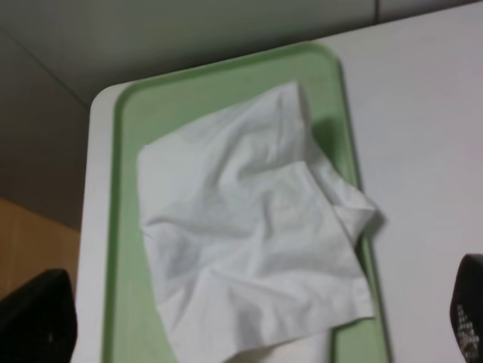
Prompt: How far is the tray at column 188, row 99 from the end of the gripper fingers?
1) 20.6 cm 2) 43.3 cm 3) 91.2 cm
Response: 2) 43.3 cm

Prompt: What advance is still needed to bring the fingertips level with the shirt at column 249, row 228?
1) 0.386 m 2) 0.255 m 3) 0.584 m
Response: 2) 0.255 m

